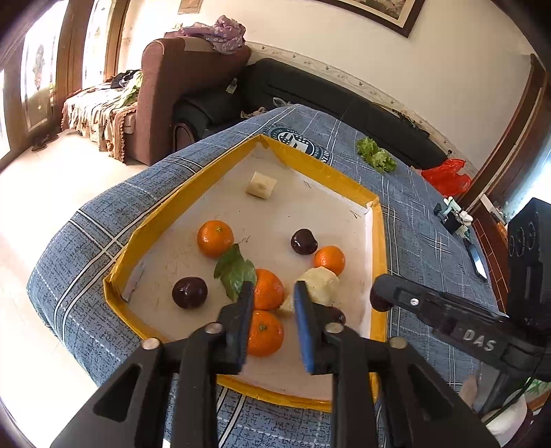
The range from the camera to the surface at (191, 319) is 150 millimeters.
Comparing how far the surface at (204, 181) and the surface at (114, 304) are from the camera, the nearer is the surface at (114, 304).
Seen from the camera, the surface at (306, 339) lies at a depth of 73 millimeters.
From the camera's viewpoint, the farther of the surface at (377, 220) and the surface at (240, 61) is the surface at (240, 61).
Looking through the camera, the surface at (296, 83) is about 1286 millimeters away.
